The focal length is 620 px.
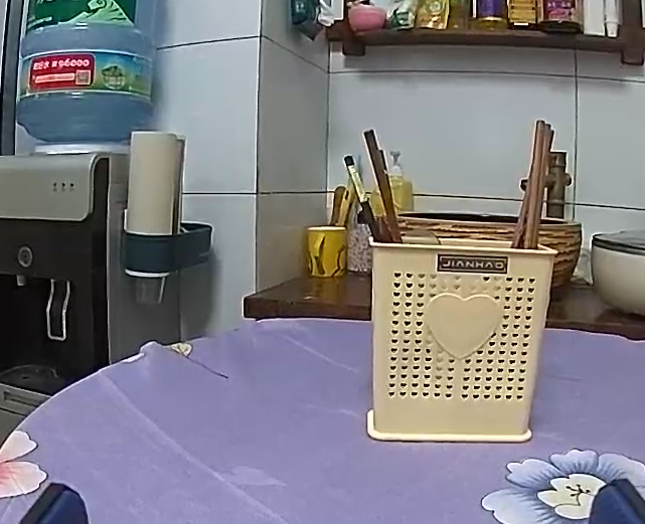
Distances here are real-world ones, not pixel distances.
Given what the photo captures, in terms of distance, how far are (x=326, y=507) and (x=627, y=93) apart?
1.26 m

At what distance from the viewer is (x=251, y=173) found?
1.13 m

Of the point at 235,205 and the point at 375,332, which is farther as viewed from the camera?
the point at 235,205

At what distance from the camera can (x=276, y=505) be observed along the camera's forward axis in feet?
1.18

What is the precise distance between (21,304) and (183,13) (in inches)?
24.91

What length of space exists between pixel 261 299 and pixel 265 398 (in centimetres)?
53.1

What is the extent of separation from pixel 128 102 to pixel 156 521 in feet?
2.84

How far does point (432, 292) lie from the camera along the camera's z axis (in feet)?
1.47

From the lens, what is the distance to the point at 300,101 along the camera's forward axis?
1.30 m

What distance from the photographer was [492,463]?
1.382 ft

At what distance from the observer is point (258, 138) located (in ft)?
3.69

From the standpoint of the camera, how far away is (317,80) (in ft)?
4.60

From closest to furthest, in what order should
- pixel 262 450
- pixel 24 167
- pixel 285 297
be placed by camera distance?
pixel 262 450 → pixel 24 167 → pixel 285 297

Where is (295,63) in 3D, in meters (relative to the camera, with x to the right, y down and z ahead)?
(-0.058, -0.421, 1.266)

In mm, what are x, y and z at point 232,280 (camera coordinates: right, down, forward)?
(-169, 33, 1164)

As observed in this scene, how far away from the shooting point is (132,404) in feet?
1.70

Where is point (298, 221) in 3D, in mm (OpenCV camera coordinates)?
(-52, -87, 1331)

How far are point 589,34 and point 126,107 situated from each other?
0.96m

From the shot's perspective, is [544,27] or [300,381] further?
[544,27]

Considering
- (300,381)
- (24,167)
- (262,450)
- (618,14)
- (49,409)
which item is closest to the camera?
(262,450)

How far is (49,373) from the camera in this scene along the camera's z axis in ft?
3.38

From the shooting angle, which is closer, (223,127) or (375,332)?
(375,332)

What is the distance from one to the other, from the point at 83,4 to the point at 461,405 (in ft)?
2.94
